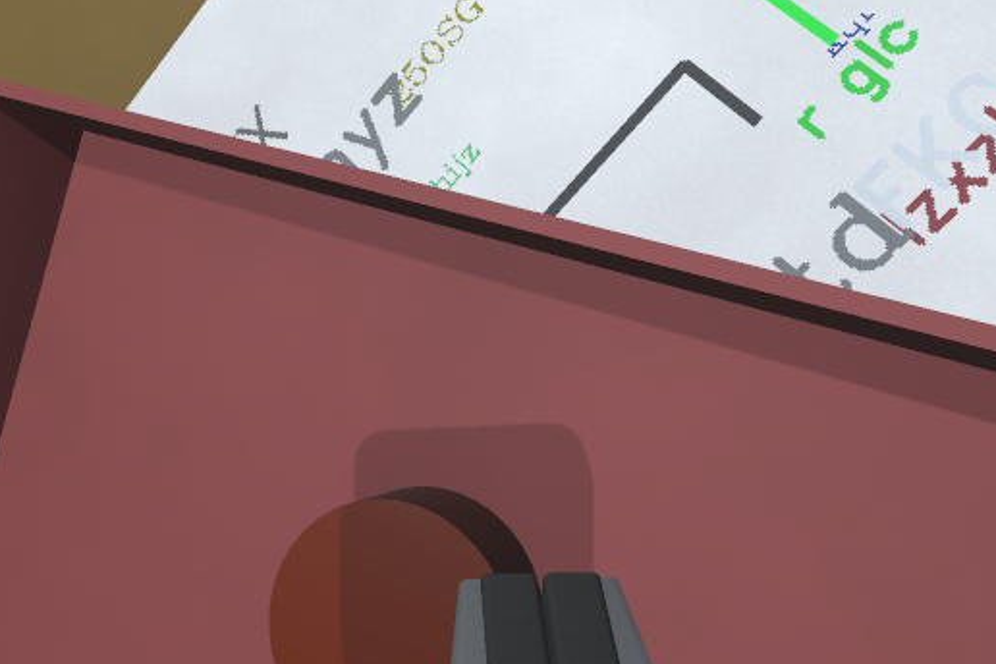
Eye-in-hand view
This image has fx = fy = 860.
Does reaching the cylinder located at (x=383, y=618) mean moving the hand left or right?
left
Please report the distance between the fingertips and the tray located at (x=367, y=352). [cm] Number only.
7.3
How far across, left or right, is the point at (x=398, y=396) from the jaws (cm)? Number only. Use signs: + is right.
-2.1
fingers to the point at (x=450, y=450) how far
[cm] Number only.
5.2
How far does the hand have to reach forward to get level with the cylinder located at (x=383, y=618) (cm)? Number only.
1.8
